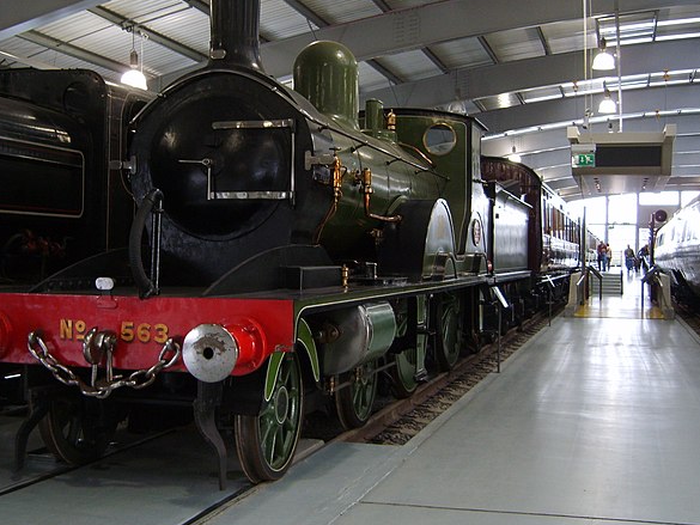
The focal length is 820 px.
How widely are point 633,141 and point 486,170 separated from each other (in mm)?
2785

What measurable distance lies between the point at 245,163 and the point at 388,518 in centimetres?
214

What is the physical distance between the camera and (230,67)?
4876 mm

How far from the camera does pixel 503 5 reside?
14720mm

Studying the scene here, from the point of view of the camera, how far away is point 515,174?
554 inches

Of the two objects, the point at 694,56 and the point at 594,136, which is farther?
the point at 694,56

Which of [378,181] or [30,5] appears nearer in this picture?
[378,181]

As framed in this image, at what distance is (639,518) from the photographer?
3.94 meters

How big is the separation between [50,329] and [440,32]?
12203 mm

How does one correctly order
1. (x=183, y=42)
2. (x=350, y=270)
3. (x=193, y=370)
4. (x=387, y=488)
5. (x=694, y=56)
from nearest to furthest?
(x=193, y=370), (x=387, y=488), (x=350, y=270), (x=183, y=42), (x=694, y=56)

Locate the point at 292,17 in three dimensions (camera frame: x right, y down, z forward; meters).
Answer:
(-1.06, -4.52, 14.84)

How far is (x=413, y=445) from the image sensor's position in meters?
5.26

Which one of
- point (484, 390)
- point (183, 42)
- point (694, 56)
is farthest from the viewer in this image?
point (694, 56)

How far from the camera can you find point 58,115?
6.25m

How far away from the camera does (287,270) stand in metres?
4.54

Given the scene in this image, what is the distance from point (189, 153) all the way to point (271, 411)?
161 cm

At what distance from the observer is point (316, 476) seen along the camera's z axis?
4550 millimetres

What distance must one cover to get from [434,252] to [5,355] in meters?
3.34

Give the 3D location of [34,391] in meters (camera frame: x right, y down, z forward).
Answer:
(-1.68, 0.69, 4.33)

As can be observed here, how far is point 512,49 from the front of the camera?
19428 millimetres

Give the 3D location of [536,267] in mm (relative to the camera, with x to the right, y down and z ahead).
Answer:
(3063, 73, 13597)

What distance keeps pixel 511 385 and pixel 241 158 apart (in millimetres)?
4029

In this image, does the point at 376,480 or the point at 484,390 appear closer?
the point at 376,480
